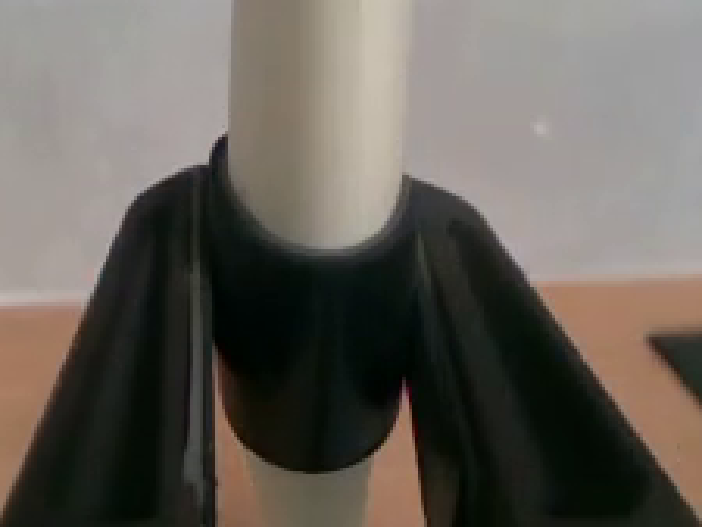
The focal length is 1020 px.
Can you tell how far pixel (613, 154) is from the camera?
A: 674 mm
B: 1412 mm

A

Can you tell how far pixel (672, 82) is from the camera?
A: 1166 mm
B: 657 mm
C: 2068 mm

B

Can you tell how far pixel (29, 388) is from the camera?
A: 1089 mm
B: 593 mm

B

